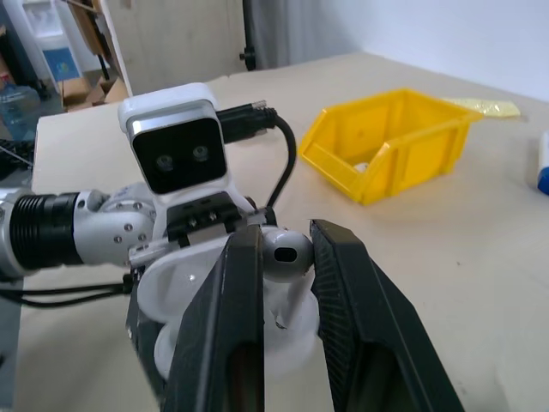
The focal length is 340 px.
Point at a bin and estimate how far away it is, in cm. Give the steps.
Location: (425, 148)
Edge pixels: (312, 165), (469, 124)
Apparent size = √((469 - 312)² + (165 - 124)²) = 162 px
Physical size ≈ 17.8 cm
Depth = focal length × physical size / apparent size = 340 × 17.8 / 162 = 37.4 cm
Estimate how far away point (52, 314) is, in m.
0.285
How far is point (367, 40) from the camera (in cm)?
88.6
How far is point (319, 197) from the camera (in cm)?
39.5
